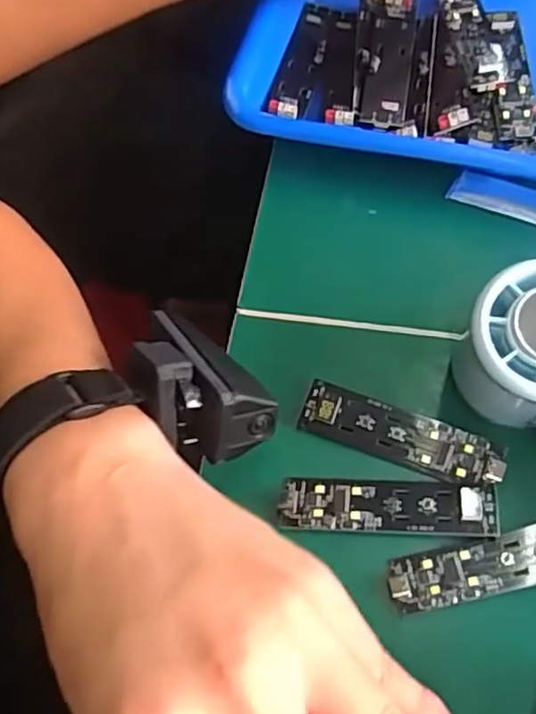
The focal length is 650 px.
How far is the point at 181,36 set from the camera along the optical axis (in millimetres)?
435

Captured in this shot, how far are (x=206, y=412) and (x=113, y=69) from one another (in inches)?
11.58

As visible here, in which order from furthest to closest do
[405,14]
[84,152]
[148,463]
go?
[84,152] → [405,14] → [148,463]

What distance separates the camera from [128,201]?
44.8cm

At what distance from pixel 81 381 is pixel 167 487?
0.207 feet

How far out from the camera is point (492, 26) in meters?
0.37

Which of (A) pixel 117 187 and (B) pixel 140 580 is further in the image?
(A) pixel 117 187

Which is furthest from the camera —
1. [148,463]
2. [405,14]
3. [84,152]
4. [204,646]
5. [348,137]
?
[84,152]

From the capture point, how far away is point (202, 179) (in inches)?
17.58

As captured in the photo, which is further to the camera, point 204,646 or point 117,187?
point 117,187

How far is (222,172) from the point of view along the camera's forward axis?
44.4 cm

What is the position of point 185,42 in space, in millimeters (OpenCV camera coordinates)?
(-50, -200, 435)

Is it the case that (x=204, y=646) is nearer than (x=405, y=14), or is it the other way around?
(x=204, y=646)

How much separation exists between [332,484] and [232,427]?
0.06 m

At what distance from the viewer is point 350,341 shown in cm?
31.6

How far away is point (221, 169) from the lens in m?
0.44

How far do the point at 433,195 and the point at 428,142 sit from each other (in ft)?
0.09

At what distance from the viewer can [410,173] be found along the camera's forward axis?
0.35 m

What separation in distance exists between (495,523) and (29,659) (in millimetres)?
274

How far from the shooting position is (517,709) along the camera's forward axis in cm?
24.4

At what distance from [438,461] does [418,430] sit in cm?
1.6

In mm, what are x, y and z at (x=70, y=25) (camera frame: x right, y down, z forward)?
(-99, -169, 355)

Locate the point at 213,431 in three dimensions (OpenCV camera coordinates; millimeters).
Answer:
(-19, 29, 250)
